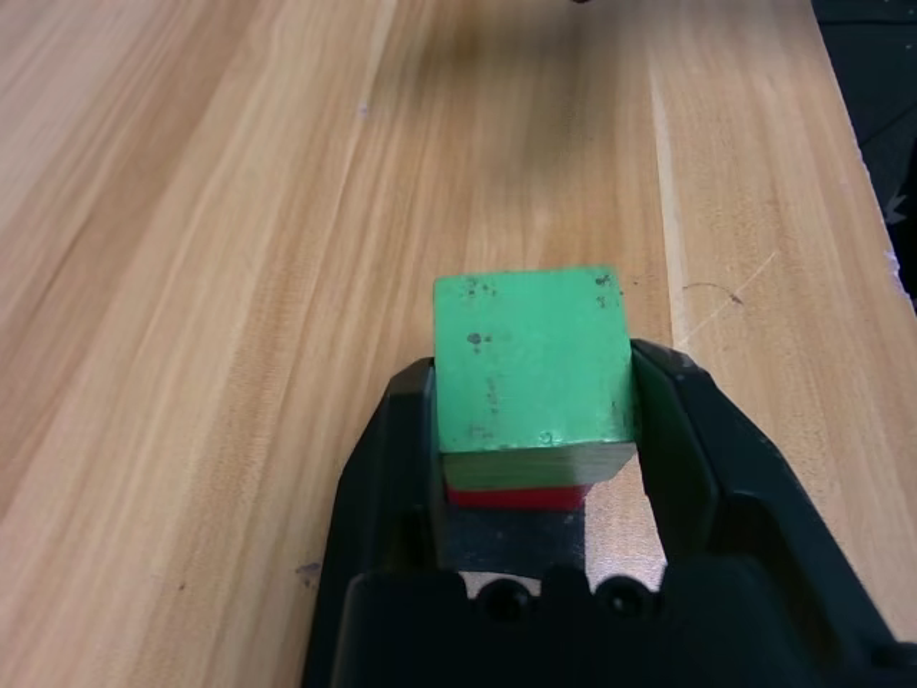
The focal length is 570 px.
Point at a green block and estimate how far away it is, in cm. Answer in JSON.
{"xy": [533, 344], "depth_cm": 11.3}
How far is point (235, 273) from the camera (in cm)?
22.3
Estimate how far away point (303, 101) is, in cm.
27.3
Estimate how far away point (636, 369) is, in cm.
11.0
